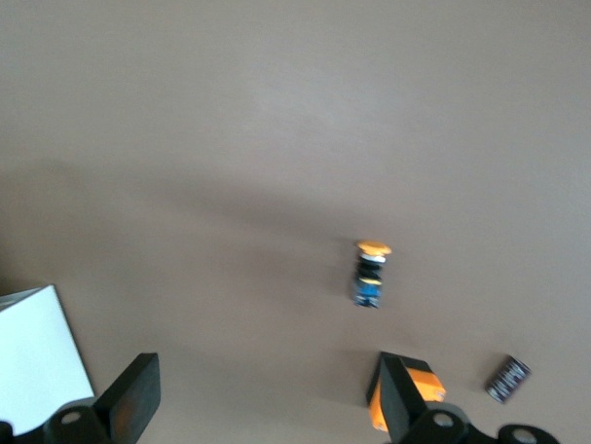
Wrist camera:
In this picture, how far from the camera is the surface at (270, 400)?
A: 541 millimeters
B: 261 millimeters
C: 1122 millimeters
A: 541 millimeters
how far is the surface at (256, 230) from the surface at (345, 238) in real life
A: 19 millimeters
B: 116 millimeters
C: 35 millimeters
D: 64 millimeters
B: 116 millimeters
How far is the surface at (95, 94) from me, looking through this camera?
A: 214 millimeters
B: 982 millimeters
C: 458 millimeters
C: 458 millimeters
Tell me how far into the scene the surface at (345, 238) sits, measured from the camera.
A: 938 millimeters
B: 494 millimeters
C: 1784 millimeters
B: 494 millimeters
